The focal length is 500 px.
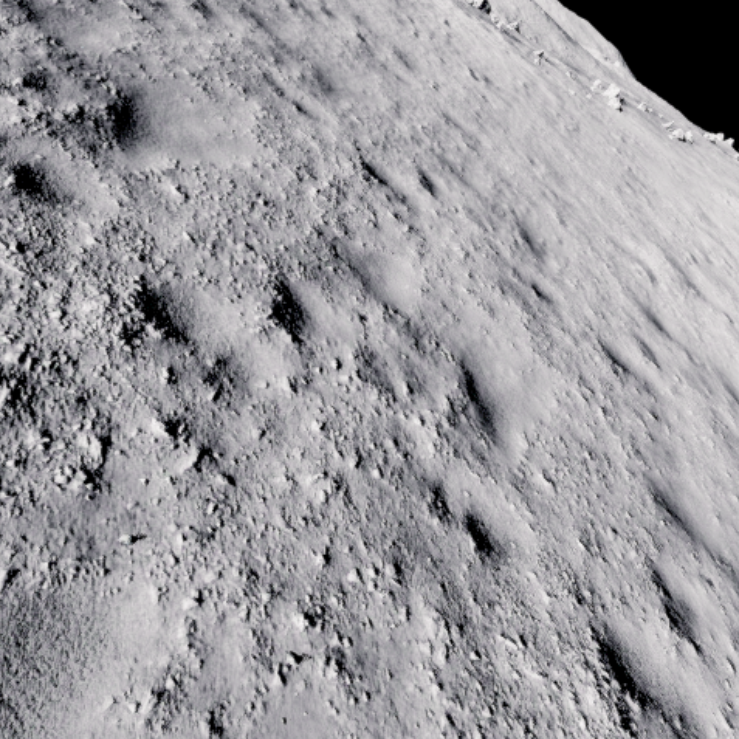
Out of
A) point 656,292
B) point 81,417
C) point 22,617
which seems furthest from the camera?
point 656,292

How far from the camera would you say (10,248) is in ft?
10.0

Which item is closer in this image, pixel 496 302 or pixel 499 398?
pixel 499 398

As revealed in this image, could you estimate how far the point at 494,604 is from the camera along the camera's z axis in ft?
11.4

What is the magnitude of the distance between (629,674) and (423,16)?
17.0 metres

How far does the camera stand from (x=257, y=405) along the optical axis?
11.1ft

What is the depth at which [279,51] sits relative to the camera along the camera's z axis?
292 inches

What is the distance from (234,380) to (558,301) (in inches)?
204

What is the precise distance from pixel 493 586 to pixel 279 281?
2874mm

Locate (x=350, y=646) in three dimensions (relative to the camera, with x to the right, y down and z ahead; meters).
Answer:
(-0.10, 1.49, 2.80)

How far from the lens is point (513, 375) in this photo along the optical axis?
526 cm

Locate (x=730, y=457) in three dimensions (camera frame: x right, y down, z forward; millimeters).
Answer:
(4781, 1145, 6640)

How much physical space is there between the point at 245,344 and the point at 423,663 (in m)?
2.32

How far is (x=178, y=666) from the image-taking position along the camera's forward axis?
2.33 metres

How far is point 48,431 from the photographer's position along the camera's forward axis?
2.58 metres

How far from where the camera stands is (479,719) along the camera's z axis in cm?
296

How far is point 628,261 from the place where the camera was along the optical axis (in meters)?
9.48

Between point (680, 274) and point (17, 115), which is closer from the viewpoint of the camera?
point (17, 115)

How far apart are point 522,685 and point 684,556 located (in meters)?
2.63

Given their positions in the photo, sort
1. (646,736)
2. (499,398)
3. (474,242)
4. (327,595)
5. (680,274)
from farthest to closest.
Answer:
(680,274), (474,242), (499,398), (646,736), (327,595)

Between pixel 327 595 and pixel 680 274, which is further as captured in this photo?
pixel 680 274

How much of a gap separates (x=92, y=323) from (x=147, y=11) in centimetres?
522

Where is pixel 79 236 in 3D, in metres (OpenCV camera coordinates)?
(-2.01, -0.93, 3.38)
